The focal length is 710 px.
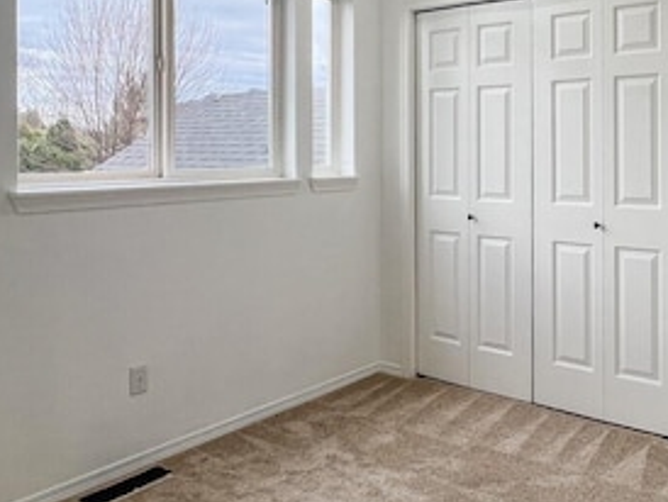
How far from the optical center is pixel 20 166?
2.88 meters

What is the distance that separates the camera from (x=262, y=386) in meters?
3.60

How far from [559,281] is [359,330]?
1.20 metres

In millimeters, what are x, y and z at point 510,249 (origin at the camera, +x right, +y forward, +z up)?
(897, 3483, 8)

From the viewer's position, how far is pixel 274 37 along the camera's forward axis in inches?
140

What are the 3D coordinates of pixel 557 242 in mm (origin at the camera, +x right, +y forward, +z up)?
(1074, 3273, 39)

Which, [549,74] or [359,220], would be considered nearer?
[549,74]

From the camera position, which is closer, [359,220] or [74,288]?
[74,288]

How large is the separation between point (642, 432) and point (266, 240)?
1936 mm

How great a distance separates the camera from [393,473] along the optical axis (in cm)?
291

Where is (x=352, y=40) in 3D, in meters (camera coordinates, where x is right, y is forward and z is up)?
(0.11, 3.77, 1.14)

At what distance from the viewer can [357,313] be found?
4.00 m

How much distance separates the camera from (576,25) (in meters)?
3.03

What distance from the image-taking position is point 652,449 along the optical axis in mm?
2875

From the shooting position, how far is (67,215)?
2.90 meters

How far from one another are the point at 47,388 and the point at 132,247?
57cm

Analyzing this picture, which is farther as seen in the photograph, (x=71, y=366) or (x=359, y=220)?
(x=359, y=220)

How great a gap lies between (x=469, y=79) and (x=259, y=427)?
6.36ft

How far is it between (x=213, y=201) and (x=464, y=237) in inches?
49.6

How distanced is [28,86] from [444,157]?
189 cm

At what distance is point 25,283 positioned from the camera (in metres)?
2.83
